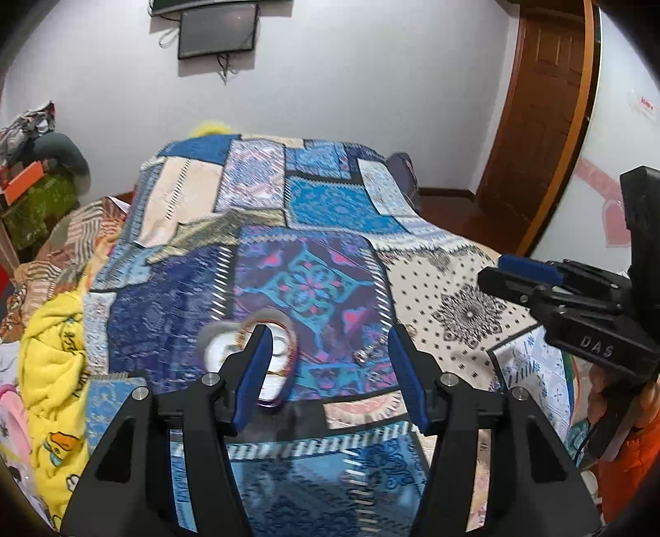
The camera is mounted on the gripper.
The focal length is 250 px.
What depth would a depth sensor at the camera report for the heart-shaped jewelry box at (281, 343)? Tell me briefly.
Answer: Close to 9.0 in.
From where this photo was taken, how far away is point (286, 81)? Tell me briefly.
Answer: 42.6 in from the camera.
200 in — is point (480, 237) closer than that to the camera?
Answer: yes
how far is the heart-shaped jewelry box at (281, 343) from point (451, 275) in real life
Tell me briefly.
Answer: Best guess: 10.9 in.
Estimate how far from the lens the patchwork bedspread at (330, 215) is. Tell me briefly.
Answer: 21.6 in, roughly.
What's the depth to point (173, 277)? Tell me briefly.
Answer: Point (173, 277) sits about 11.0 in away.
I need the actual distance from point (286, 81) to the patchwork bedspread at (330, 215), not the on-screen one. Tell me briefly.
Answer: About 41.4 in, straight-line.
